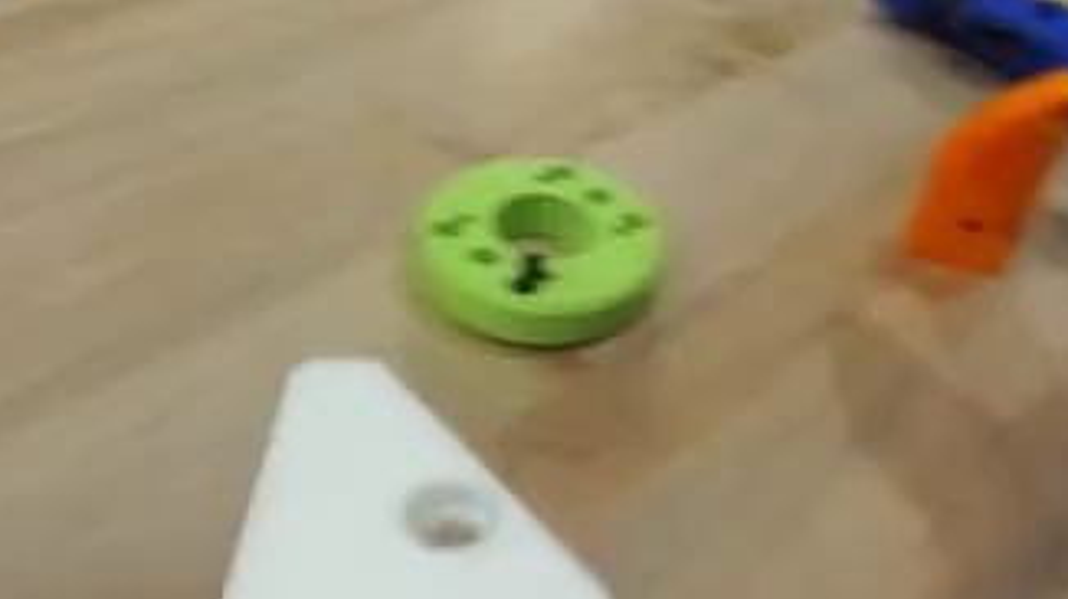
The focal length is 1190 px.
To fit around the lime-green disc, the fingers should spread 9 centimetres.
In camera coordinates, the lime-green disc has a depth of 44 centimetres.
